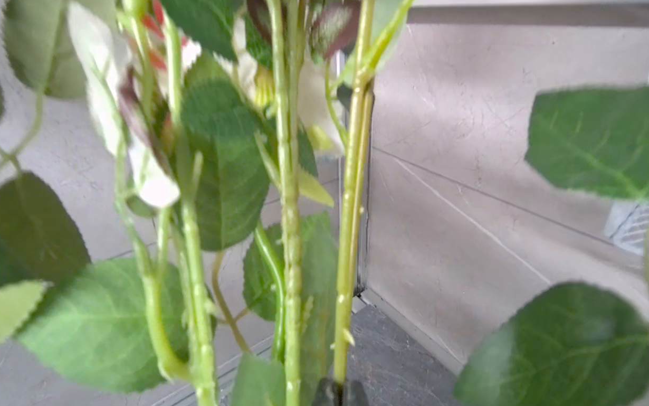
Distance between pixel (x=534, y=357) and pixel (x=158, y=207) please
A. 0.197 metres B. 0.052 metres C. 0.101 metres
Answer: C
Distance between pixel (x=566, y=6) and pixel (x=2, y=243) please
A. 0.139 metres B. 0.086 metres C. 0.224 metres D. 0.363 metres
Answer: D
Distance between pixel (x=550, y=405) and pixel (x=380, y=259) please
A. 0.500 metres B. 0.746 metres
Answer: A
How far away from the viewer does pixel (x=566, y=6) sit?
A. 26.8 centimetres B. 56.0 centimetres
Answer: A
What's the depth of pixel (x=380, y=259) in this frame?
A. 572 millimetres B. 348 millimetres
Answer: A
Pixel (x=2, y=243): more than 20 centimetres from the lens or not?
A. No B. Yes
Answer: A
